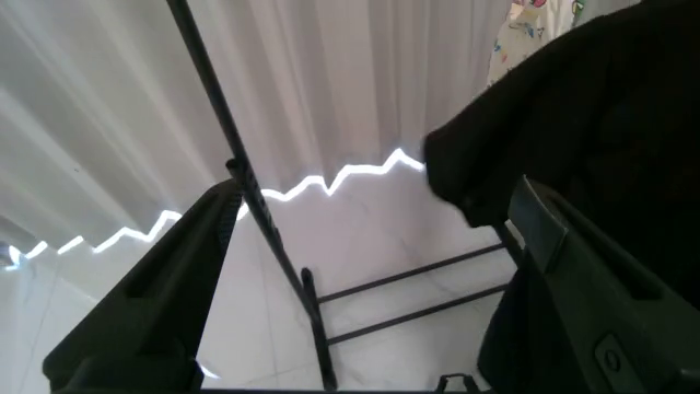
spatial distance the surface at (409,49) to the surface at (513,41) - 2.5 feet
farther target (the surface at (124,233), the surface at (513,41)) - the surface at (124,233)
the surface at (448,356) to the surface at (124,233) dist - 4.3 feet
